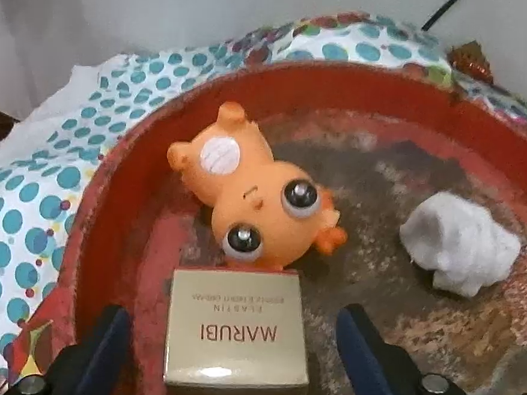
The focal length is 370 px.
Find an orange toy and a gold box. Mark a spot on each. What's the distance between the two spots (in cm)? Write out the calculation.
Orange toy: at (260, 206), depth ≈ 14.7 cm
Gold box: at (236, 338), depth ≈ 10.8 cm
Offset in the image plane ≈ 4.2 cm
Depth offset = 14.7 − 10.8 = 3.9 cm
Total distance = √(offset in the image plane² + depth offset²) = √(4.2² + 3.9²) = 5.7 cm
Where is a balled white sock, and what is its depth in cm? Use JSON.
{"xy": [458, 245], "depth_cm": 15.2}
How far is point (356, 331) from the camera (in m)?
0.093
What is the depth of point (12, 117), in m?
1.046
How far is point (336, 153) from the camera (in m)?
0.233
